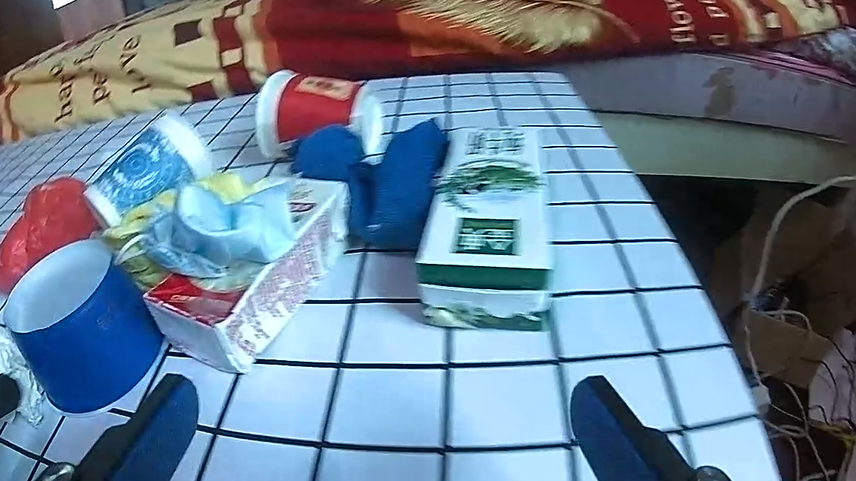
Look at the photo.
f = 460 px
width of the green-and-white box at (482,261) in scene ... 52 mm
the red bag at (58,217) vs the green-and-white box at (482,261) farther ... the red bag
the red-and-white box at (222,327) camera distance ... 173 mm
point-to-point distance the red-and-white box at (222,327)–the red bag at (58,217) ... 188 mm
